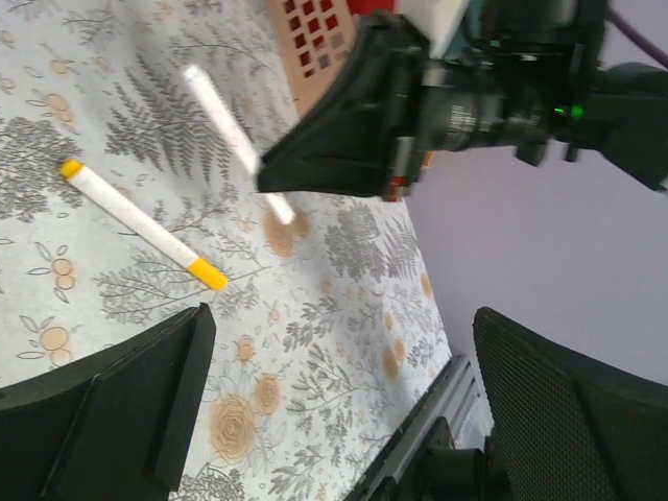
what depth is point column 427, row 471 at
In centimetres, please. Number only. 49.2
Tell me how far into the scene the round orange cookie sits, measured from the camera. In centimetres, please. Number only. Round orange cookie not visible.
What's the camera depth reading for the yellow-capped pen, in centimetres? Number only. 27.0
